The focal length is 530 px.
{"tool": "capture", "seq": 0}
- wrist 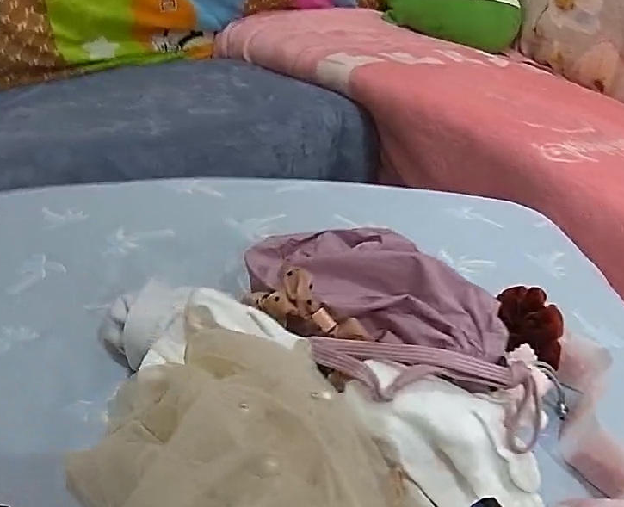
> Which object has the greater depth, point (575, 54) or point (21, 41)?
Point (575, 54).
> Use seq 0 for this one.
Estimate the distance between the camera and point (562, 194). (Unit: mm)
543 millimetres.
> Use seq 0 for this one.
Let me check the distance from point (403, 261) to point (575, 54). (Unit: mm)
1148 millimetres.
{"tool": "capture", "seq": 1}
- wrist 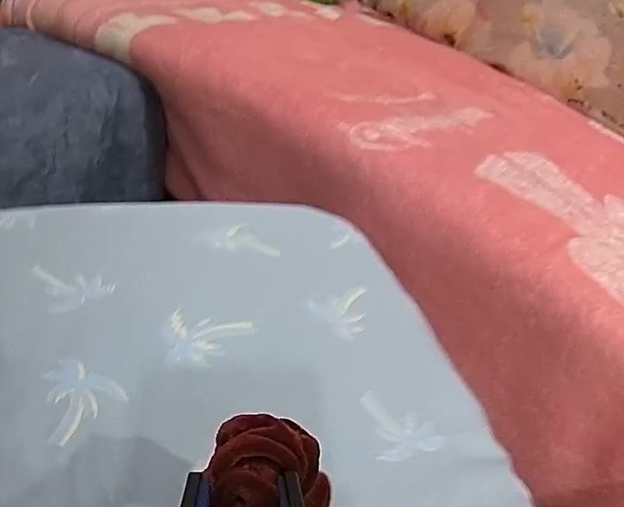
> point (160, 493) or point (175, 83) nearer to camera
Point (160, 493).
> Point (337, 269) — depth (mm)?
375 millimetres.
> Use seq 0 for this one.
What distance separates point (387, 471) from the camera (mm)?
200 millimetres.
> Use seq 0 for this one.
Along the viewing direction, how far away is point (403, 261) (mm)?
261 millimetres.
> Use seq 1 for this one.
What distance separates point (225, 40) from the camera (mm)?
615 millimetres.
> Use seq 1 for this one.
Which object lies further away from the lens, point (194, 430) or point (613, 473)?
Point (613, 473).
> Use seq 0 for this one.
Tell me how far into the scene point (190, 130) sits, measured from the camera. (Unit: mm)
664 millimetres.
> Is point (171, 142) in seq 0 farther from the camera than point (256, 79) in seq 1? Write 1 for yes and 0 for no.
1
